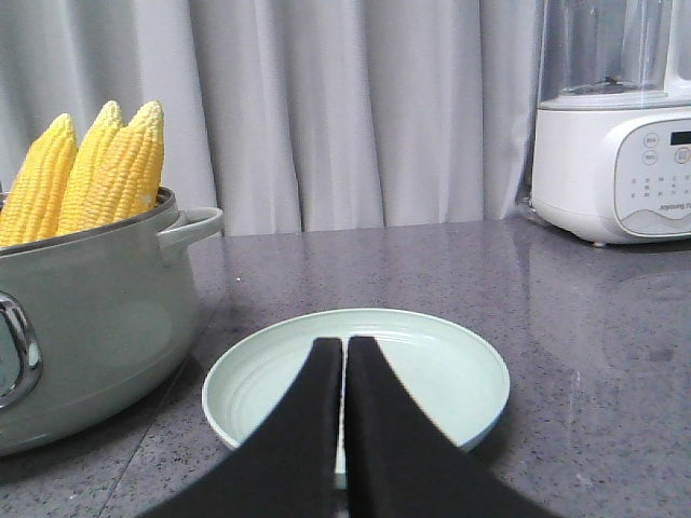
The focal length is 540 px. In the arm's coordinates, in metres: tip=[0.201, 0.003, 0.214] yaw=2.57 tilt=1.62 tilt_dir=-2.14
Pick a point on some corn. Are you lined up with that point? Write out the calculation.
Corn: at (29, 213)
Spot straight below the gripper: below the picture
Error right in the picture ~ -0.250 m
Error up in the picture ~ 0.315 m
Picture right, in the arm's axes = (cos(yaw), sin(yaw)) = (cos(2.57), sin(2.57)) = (-0.841, 0.541)
Picture up, in the arm's axes = (-sin(yaw), cos(yaw)) = (-0.541, -0.841)
Move = error right * picture right + error up * picture up = -0.250 * (-0.841, 0.541) + 0.315 * (-0.541, -0.841) = (0.040, -0.400) m
Target = tip + move = (0.201, 0.003) + (0.040, -0.400) = (0.241, -0.397) m
Length of the move = sqrt(0.040**2 + (-0.400)**2) = 0.402 m
Lined up (within 0.02 m)? 0.402 >= 0.02, so no
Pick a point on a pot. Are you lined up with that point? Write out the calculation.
Pot: at (99, 302)
Spot straight below the gripper: below the picture
Error right in the picture ~ -0.147 m
Error up in the picture ~ 0.194 m
Picture right, in the arm's axes = (cos(yaw), sin(yaw)) = (cos(2.57), sin(2.57)) = (-0.841, 0.541)
Picture up, in the arm's axes = (-sin(yaw), cos(yaw)) = (-0.541, -0.841)
Move = error right * picture right + error up * picture up = -0.147 * (-0.841, 0.541) + 0.194 * (-0.541, -0.841) = (0.019, -0.243) m
Target = tip + move = (0.201, 0.003) + (0.019, -0.243) = (0.220, -0.240) m
Length of the move = sqrt(0.019**2 + (-0.243)**2) = 0.244 m
Lined up (within 0.02 m)? 0.244 >= 0.02, so no
